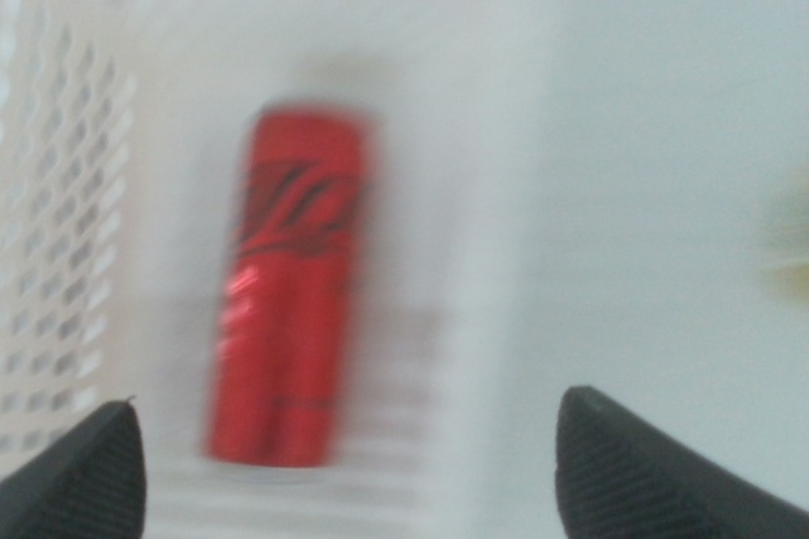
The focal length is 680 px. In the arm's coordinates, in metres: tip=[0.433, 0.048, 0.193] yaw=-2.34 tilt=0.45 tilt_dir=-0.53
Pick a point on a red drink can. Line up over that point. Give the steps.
Red drink can: pixel (286, 285)
Going straight down, the gripper lands at: (390, 369)
Offset right in the picture: about -0.035 m
Offset up in the picture: about 0.037 m
Picture right, in the arm's axes = (cos(yaw), sin(yaw)) = (cos(-2.34), sin(-2.34)) = (-0.696, -0.718)
Picture up, in the arm's axes = (-sin(yaw), cos(yaw)) = (0.718, -0.696)
Move = offset right * picture right + offset up * picture up = -0.035 * (-0.696, -0.718) + 0.037 * (0.718, -0.696) = (0.051, -0.001) m
Goal = tip + move = (0.433, 0.048) + (0.051, -0.001) = (0.484, 0.047) m
Length of the move = sqrt(0.051^2 + (-0.001)^2) = 0.051 m
Already lined up (within 0.02 m)? 0.051 >= 0.02, so no
